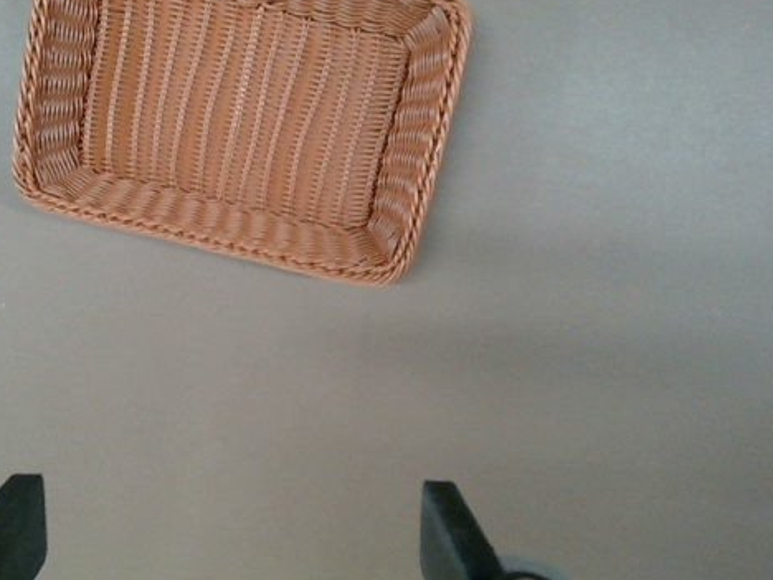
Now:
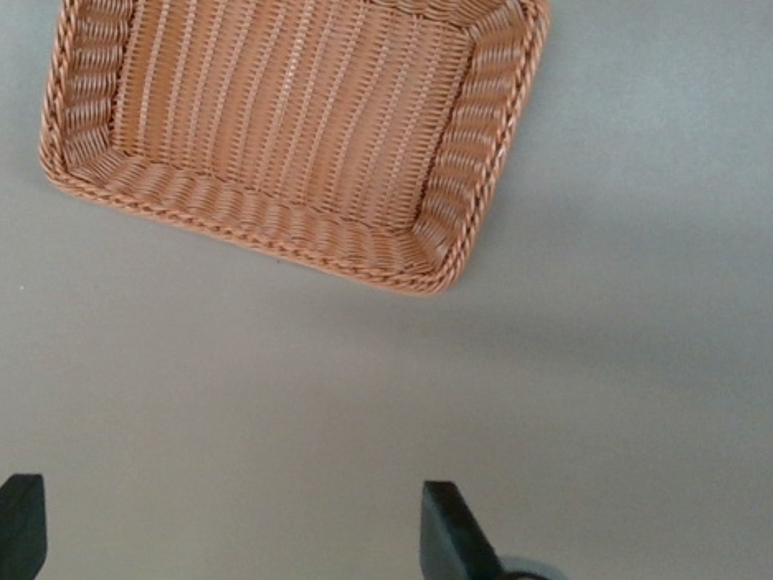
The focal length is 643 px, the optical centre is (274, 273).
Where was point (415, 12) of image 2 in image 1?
[353, 26]
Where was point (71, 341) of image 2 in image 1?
[53, 352]
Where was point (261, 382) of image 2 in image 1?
[235, 382]
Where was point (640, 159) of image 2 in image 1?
[573, 149]
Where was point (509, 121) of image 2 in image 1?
[443, 118]
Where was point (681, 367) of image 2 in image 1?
[633, 344]
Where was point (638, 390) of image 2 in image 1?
[594, 369]
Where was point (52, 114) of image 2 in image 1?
[22, 137]
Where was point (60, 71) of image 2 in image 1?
[28, 97]
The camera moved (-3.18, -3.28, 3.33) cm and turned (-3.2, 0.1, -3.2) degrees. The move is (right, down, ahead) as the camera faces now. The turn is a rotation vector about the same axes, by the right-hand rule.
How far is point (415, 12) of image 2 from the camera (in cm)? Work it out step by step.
In image 1: (353, 26)
Lens distortion: small
Without the rotation = (353, 26) rotated by (3.2, -0.1, 3.2) degrees = (369, -11)
Disparity in x = 369 - 415 = -46 px
Pixels from centre = 369 - 274 = 95 px
Depth = (focal length * move right - pixels from centre * move ahead) / disparity = (643 * (-3.18) - 95 * 3.33) / (-46) = (-2044.74 - 316.35) / (-46) = -2361.09 / (-46) = 51.3 cm
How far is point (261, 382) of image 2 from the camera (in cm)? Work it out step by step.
In image 1: (235, 382)
Lens distortion: small
Without the rotation = (235, 382) rotated by (3.2, -0.1, 3.2) degrees = (229, 343)
Disparity in y = 343 - 382 = -39 px
Pixels from centre = 343 - 273 = 70 px
Depth = (focal length * move down - pixels from centre * move ahead) / disparity = (643 * (-3.28) - 70 * 3.33) / (-39) = (-2109.04 - 233.1) / (-39) = -2342.14 / (-39) = 60.1 cm
